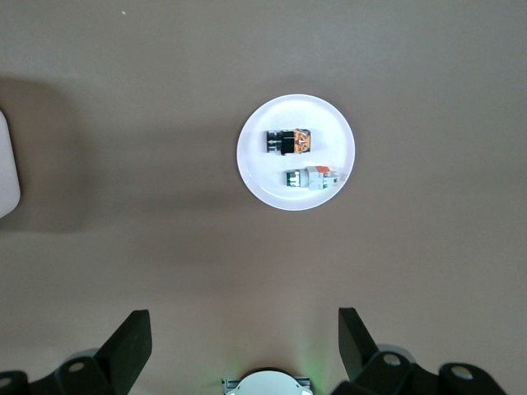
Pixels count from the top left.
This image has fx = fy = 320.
The lateral move that lines the hand up with the small white plate at (262, 169) is 0.01 m to the right.
In the gripper's forward direction, the gap from the tips to the small white plate at (262, 169) measures 0.37 m.
Judging by the wrist camera, the tool tip reaches alignment with the small white plate at (262, 169) by moving up.
